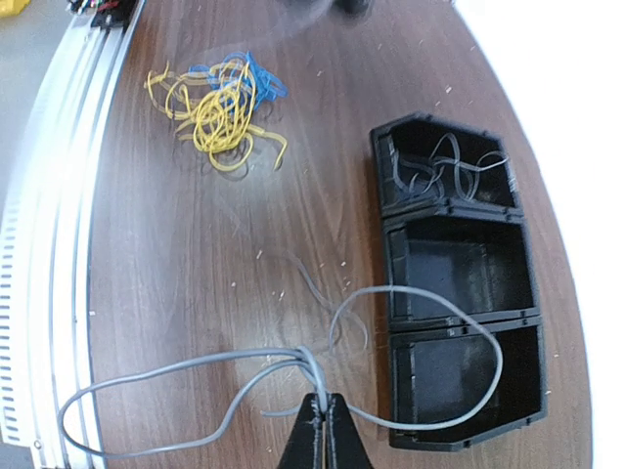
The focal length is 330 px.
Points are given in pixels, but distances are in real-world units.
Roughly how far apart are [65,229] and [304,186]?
279mm

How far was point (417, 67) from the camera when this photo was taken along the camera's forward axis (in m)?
0.515

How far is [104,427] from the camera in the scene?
0.237 meters

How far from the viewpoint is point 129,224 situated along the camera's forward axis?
0.311 m

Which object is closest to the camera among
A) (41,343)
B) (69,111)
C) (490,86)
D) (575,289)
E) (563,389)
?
(41,343)

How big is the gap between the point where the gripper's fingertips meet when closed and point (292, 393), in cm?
23.4

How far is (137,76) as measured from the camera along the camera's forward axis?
371 millimetres

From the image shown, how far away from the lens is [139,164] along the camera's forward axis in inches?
13.17

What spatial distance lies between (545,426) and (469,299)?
0.832 feet

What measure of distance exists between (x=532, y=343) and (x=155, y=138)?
500 mm

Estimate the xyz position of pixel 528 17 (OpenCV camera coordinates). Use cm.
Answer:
(44.7, -45.7, 50.0)

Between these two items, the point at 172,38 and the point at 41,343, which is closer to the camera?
the point at 41,343

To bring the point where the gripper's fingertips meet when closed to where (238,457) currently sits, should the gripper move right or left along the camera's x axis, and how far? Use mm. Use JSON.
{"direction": "left", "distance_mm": 79}

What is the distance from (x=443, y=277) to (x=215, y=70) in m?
0.403

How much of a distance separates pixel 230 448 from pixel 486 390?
1.009 feet

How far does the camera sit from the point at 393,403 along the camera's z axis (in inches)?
11.42

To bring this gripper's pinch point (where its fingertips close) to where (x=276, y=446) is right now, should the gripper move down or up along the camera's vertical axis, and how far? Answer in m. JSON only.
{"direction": "down", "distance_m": 0.155}

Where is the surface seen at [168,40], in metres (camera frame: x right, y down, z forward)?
(-0.223, -0.287, 0.404)

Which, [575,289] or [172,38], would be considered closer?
[172,38]

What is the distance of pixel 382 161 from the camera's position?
14.74 inches

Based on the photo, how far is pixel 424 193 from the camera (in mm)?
417

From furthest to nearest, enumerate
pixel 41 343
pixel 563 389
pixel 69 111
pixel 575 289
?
pixel 575 289 → pixel 563 389 → pixel 69 111 → pixel 41 343

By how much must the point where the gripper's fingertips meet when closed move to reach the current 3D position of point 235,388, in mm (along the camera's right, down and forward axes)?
(-81, 95, 195)

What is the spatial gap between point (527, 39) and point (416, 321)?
25.18 inches

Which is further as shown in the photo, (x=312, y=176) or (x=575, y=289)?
(x=575, y=289)

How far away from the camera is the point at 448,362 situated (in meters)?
0.348

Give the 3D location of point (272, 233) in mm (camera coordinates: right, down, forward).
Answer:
(-48, 1, 350)
